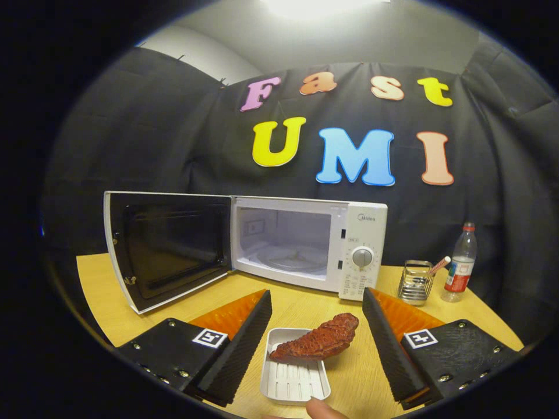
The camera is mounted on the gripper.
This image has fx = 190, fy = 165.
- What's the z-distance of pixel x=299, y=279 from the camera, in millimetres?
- about 388 millimetres
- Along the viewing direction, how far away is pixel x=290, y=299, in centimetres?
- about 35.8 centimetres
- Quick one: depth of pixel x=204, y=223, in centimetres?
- about 44.4 centimetres
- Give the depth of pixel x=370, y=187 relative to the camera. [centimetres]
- about 72.1 centimetres
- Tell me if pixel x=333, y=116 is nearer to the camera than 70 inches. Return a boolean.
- true
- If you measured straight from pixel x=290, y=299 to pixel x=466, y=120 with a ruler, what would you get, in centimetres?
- about 115.6 centimetres
